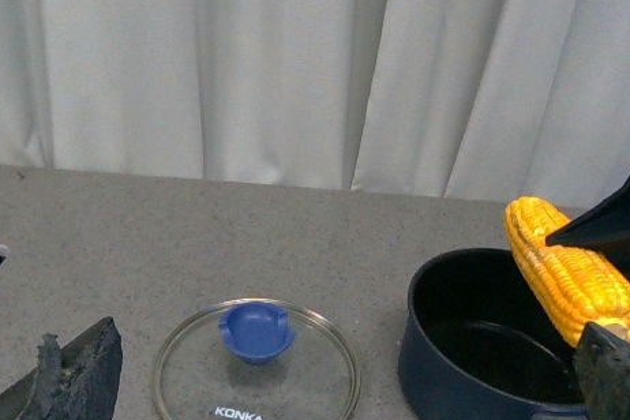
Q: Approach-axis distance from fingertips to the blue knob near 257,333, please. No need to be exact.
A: about 26 centimetres
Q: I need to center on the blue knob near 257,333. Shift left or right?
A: left
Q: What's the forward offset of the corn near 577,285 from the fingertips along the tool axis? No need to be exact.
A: about 16 centimetres
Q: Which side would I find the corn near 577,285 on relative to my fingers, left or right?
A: right
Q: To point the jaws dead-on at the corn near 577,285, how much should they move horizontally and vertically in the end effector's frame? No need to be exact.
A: right by 14 centimetres and down by 10 centimetres
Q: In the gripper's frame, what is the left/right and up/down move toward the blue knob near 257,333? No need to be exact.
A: left by 4 centimetres and down by 22 centimetres
